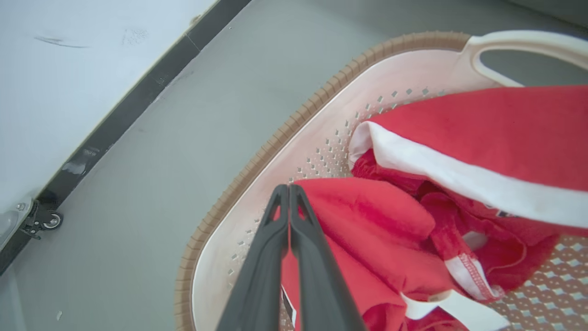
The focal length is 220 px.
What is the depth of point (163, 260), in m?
0.362
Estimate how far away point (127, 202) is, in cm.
42.4
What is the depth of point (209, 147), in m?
0.405
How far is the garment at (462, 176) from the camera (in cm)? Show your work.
Actual size: about 17.3 cm
Edges: (425, 100), (516, 286)
Apparent size = sqrt((516 - 425)^2 + (286 - 100)^2) = 207 px
Depth = focal length * actual size / apparent size = 220 * 17.3 / 207 = 18.4 cm
